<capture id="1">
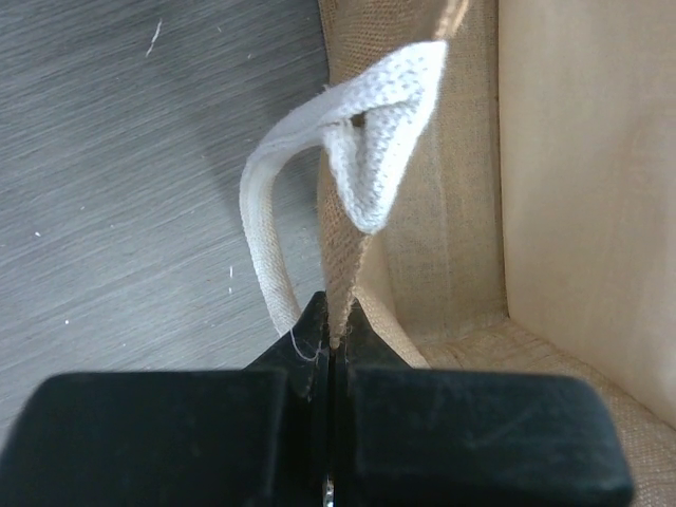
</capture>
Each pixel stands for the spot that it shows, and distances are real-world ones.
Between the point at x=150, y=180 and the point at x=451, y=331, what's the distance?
0.289 m.
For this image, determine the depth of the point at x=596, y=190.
0.271 m.
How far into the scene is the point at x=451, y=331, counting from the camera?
0.390 m.
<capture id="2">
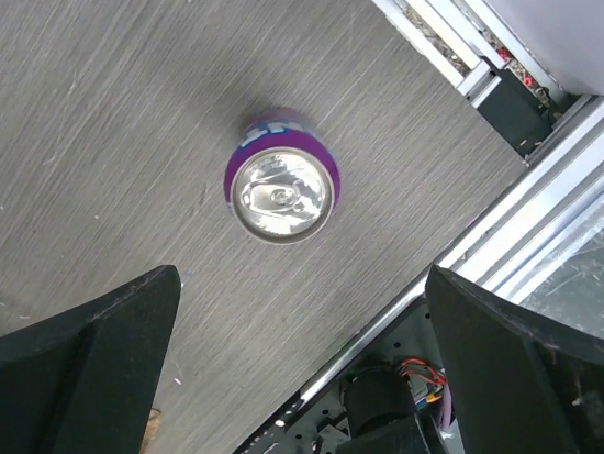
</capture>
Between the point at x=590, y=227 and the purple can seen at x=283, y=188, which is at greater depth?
The point at x=590, y=227.
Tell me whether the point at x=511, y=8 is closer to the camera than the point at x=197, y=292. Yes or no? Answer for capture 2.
Yes.
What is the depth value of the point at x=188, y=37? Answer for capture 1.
0.270 m.
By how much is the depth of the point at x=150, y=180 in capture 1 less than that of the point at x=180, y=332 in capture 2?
0.090 m.
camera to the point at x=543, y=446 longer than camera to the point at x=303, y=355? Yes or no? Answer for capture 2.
No.
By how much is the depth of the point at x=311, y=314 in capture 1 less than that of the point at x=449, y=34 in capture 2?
0.208 m.
